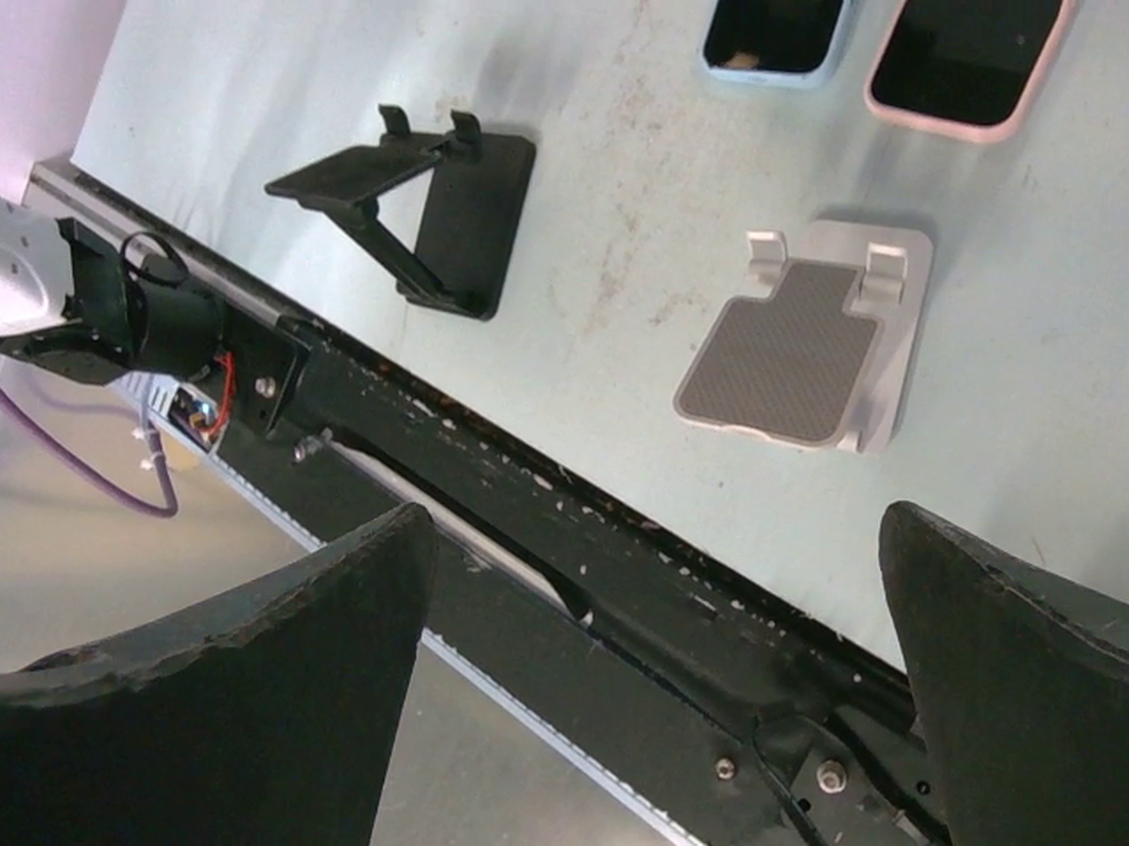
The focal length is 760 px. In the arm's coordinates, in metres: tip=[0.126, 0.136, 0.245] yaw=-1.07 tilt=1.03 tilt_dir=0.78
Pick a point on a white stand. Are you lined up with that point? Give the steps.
White stand: at (803, 344)
Spot straight below the gripper: (872, 495)
Offset right in the picture ≈ -0.007 m
Offset up in the picture ≈ 0.058 m
Picture right, in the arm's axes = (cos(yaw), sin(yaw)) = (cos(-1.07), sin(-1.07)) = (0.480, -0.877)
Picture up, in the arm's axes = (-sin(yaw), cos(yaw)) = (0.877, 0.480)
Move = offset right × picture right + offset up × picture up = -0.007 × (0.480, -0.877) + 0.058 × (0.877, 0.480) = (0.048, 0.034) m
Goal = tip + move = (0.126, 0.136) + (0.048, 0.034) = (0.174, 0.170) m
Distance to move = √(0.048² + 0.034²) = 0.059 m
Lined up (within 0.02 m)? 0.059 ≥ 0.02, so no
